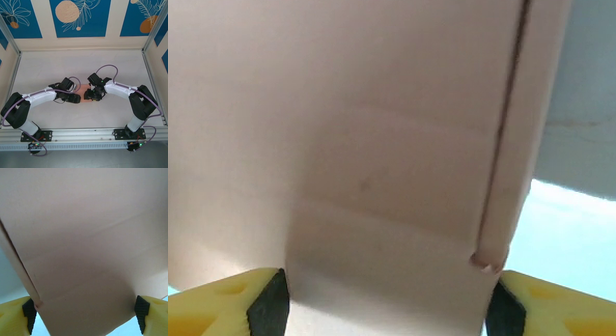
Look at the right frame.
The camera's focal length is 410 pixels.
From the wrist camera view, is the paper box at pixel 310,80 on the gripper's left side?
yes
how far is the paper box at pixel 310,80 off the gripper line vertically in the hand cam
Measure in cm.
I'd say 4.7 centimeters up.
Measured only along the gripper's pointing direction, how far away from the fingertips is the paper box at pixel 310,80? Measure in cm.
Roughly 0.9 centimeters.
